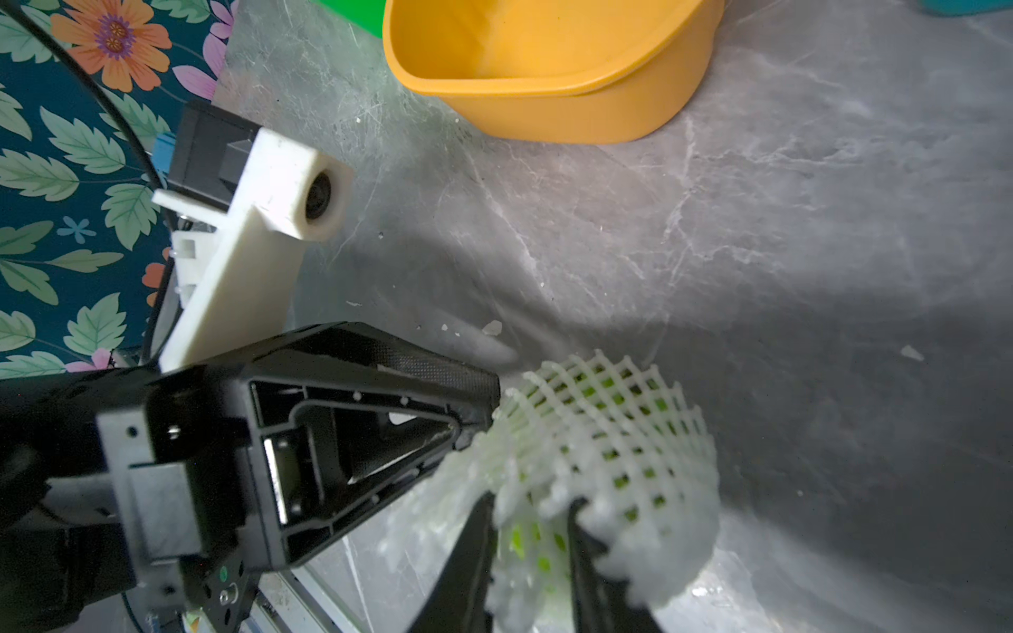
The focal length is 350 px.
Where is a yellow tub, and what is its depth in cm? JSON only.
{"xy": [487, 42], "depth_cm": 22.7}
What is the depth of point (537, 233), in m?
0.202
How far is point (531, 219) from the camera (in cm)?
20.5
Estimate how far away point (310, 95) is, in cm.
33.5
